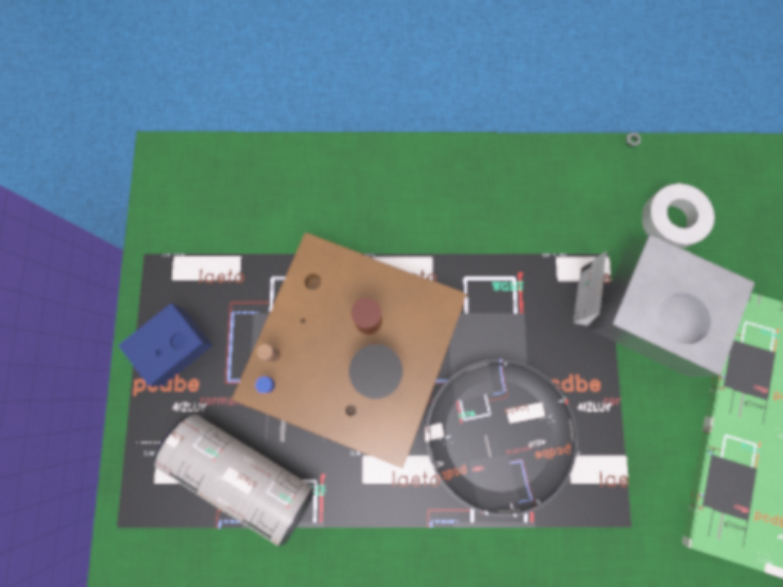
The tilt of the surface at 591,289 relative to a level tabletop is 90°.
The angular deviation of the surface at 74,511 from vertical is 0°.
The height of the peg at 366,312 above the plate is 5 centimeters.
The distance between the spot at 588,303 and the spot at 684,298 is 9 centimeters.
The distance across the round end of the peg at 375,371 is 5 centimeters.
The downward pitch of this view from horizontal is 79°.
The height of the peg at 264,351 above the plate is 3 centimeters.
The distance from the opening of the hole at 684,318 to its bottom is 1 centimeter.
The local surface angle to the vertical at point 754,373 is 90°.
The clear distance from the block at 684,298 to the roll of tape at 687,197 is 2 centimeters.
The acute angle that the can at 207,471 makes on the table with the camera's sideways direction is 30°.
